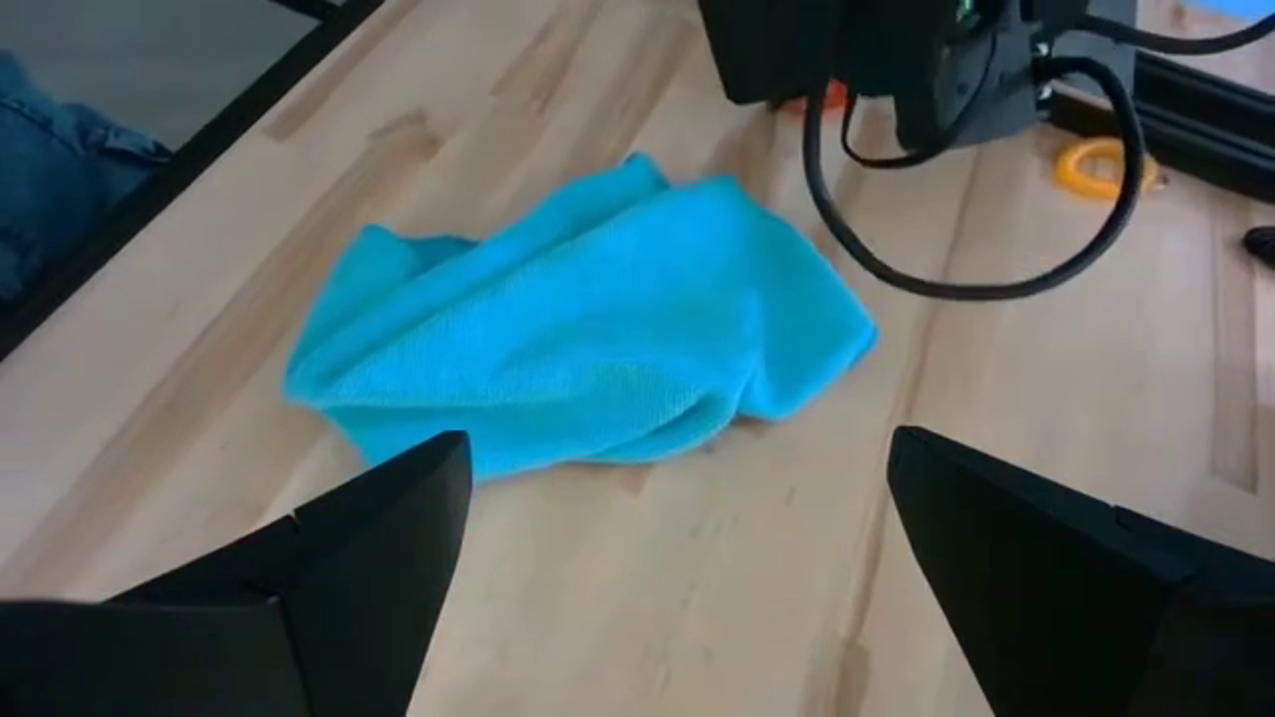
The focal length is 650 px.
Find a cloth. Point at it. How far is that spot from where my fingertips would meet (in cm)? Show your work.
Where the fingertips would meet: at (697, 464), depth: about 10.9 cm
Cloth: at (648, 315), depth: about 26.5 cm
Forward = object depth - fingertip depth = 26.5 - 10.9 = 15.6 cm
Right of the fingertips: about -0.5 cm
Down from the fingertips: about -3.4 cm
Total distance = sqrt(forward^2 + right^2 + down^2) = sqrt(15.6^2 + (-0.5)^2 + (-3.4)^2) = 16.0 cm
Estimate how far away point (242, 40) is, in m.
1.531
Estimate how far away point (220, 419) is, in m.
0.275
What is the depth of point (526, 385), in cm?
24.6
